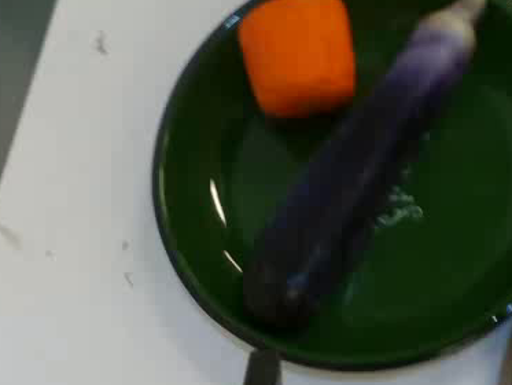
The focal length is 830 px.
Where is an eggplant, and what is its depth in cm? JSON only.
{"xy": [316, 235], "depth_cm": 40.2}
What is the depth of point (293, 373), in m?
0.43
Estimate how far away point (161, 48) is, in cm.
50.5
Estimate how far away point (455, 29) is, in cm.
42.3
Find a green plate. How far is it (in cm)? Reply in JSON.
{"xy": [478, 224], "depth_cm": 42.5}
